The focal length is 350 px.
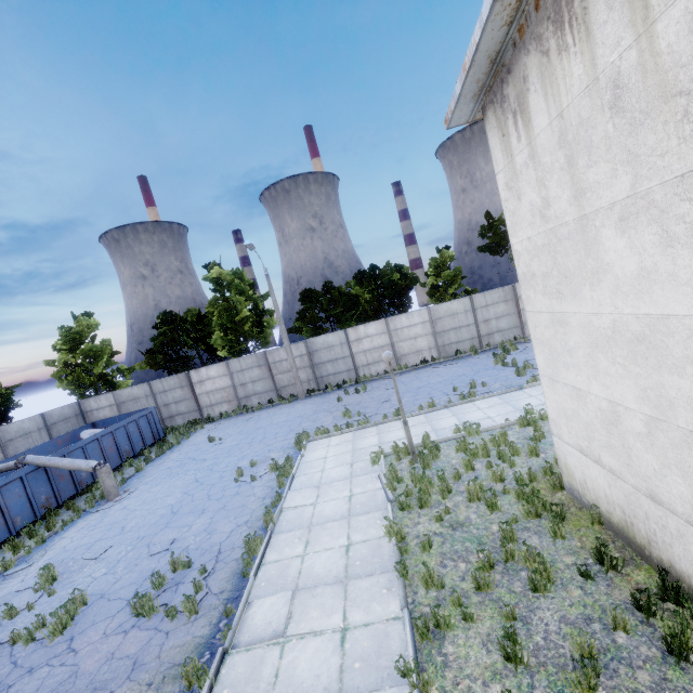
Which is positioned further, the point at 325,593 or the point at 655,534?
the point at 325,593

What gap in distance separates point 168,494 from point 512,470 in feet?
39.6

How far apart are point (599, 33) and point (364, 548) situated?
8.75 metres

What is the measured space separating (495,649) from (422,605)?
1.22m

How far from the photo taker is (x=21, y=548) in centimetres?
1177

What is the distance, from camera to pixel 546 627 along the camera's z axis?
4.78 metres

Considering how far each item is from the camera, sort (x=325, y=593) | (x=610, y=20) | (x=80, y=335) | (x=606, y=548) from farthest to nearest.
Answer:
(x=80, y=335) → (x=325, y=593) → (x=606, y=548) → (x=610, y=20)

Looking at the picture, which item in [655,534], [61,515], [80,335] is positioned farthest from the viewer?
[80,335]

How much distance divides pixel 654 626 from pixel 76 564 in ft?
42.3

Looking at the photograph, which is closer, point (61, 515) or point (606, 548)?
point (606, 548)

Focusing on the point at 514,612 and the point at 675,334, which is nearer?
the point at 675,334

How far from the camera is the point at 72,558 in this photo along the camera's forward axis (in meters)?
10.2

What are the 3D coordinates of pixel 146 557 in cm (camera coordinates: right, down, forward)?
(-533, 562, 924)

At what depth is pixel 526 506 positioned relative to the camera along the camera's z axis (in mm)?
6832

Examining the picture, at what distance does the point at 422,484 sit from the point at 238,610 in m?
4.66

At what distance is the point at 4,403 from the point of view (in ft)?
71.7

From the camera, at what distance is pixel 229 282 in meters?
24.9

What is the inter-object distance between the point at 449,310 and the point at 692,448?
20.0 metres

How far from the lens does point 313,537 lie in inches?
321

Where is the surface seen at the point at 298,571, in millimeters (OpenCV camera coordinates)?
(-998, 4653, 7176)

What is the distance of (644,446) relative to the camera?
15.4ft

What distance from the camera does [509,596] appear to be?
17.6ft

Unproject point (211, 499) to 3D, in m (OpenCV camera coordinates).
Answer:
(-4.54, 5.16, 11.66)
